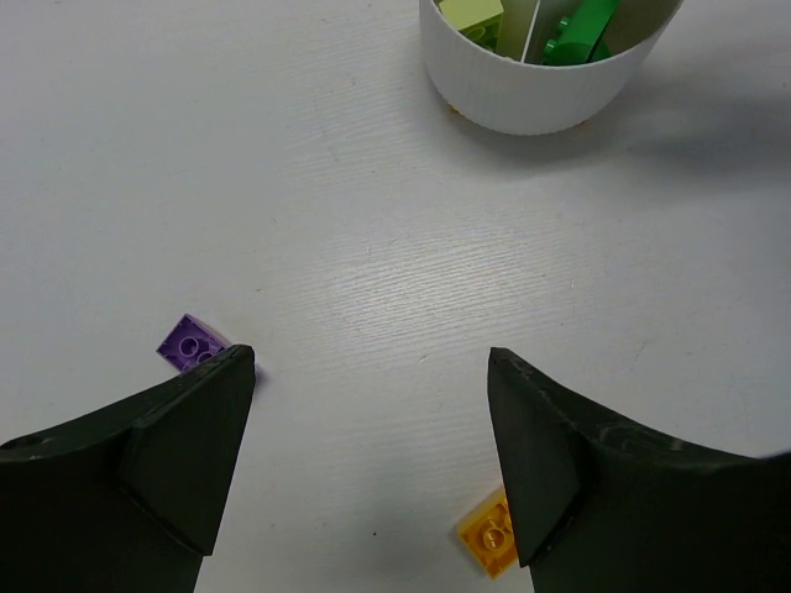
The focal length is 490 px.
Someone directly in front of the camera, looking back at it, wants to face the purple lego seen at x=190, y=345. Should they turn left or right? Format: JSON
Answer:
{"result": "right"}
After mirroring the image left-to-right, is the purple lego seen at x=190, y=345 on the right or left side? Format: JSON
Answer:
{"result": "right"}
